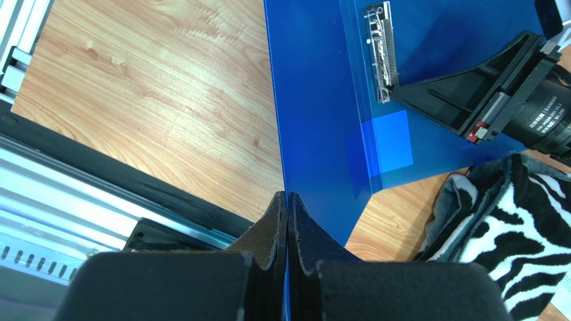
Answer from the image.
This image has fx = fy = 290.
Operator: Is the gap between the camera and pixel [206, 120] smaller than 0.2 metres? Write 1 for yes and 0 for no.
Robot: 0
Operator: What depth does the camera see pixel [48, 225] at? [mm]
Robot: ~308 millimetres
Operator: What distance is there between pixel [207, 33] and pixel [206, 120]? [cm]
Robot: ~8.5 centimetres
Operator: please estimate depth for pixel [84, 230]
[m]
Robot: ~0.318 metres
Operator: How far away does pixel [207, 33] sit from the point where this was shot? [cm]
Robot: ~27.9 centimetres
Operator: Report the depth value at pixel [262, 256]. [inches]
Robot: ~2.8 inches
